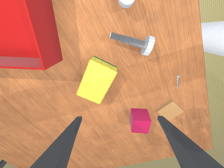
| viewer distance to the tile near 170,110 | 299 millimeters |
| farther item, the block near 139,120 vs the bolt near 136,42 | the block |
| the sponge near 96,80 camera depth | 233 millimeters |
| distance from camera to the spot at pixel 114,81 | 274 millimeters |
